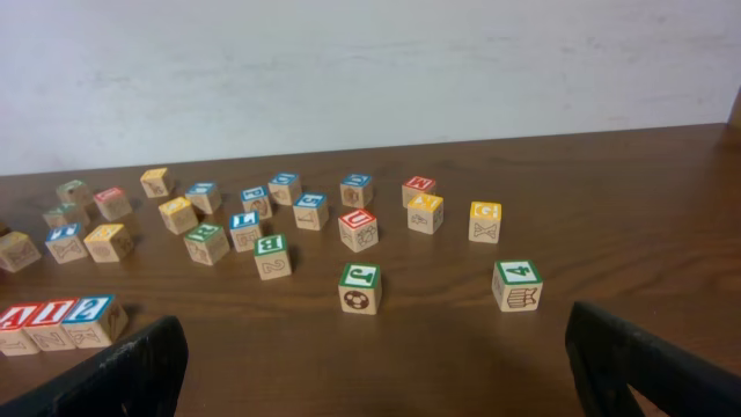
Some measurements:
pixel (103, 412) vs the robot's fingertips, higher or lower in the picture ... lower
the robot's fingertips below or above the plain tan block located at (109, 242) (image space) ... below
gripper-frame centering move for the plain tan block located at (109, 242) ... left by 275mm and down by 128mm
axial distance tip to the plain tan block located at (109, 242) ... 270mm
